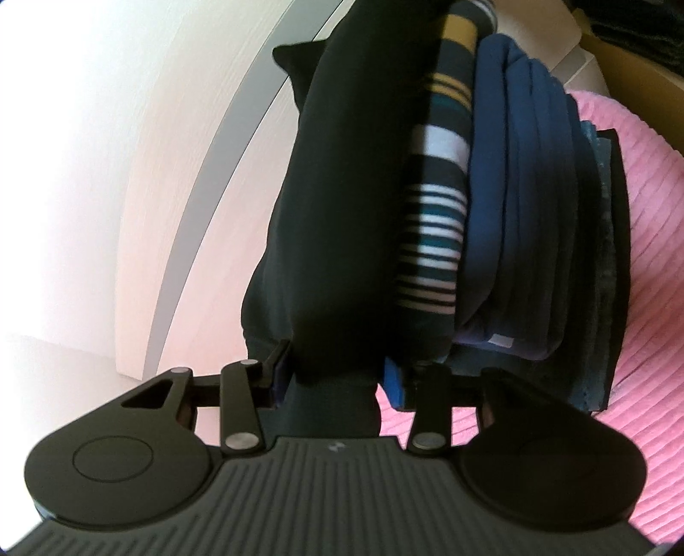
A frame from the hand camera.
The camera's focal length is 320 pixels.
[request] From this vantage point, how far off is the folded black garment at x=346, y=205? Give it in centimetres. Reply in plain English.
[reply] Close to 11.8 cm.
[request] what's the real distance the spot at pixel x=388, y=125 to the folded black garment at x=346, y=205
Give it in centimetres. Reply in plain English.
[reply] It's about 3.7 cm.
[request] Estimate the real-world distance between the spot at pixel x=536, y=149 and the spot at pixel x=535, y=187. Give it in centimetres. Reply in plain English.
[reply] Looks like 2.3 cm.
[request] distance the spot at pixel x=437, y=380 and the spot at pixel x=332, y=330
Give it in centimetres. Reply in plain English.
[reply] Roughly 4.9 cm in a straight line.
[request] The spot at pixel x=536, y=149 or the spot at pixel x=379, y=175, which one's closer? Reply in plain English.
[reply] The spot at pixel x=379, y=175 is in front.
